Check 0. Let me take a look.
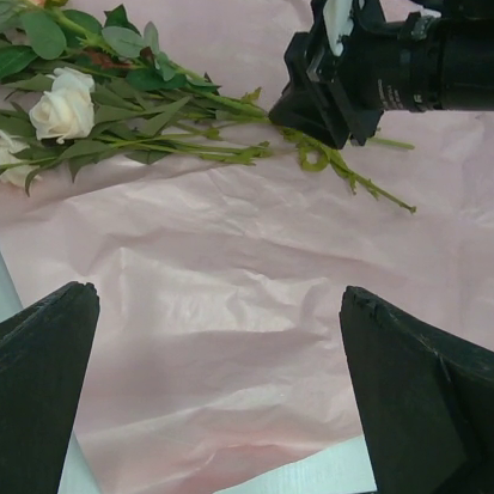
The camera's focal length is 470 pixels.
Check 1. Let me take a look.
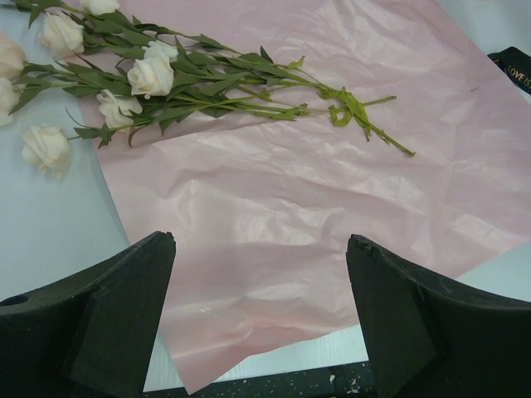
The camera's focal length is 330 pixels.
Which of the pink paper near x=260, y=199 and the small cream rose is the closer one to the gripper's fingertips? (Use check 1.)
pink paper

